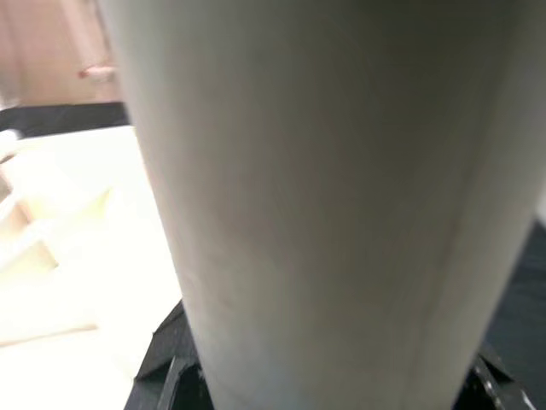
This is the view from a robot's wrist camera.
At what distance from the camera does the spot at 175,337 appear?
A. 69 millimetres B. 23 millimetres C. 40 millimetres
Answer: A
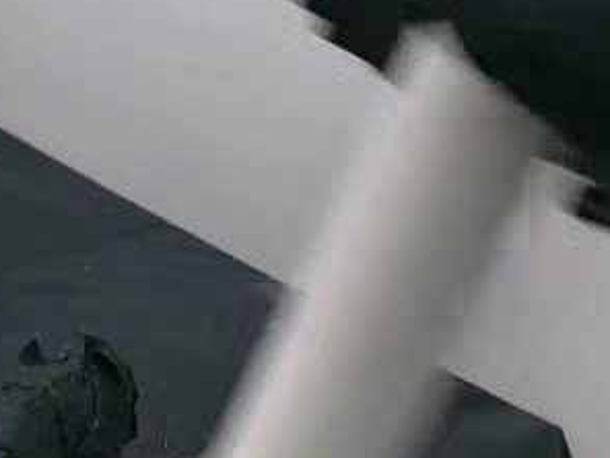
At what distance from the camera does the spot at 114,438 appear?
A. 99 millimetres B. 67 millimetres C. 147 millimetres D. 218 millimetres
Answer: A
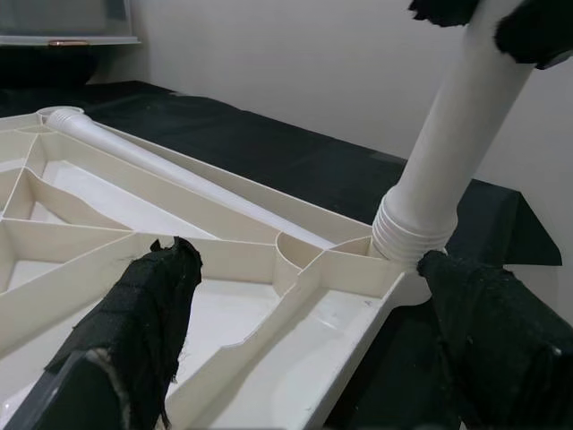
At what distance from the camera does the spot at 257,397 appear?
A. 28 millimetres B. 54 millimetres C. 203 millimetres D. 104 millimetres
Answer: C
